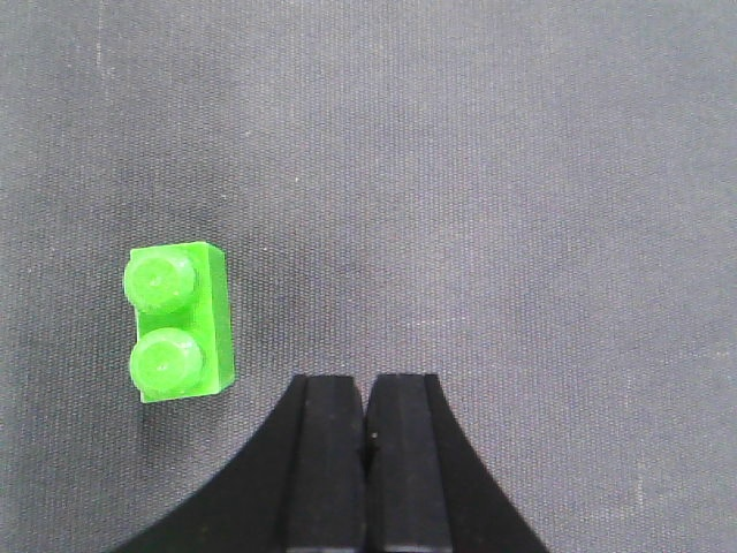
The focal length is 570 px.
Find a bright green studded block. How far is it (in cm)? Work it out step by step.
Pixel: (175, 285)
Edge pixels: (171, 244), (184, 397)
Apparent span = √((184 - 171)² + (397 - 244)²) = 154 px
Physical span ≈ 5.8 cm
Depth = focal length × physical span / apparent span = 570 × 5.8 / 154 = 21.5 cm
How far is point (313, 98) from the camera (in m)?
0.266
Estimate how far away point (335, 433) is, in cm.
9.0
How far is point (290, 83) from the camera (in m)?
0.267
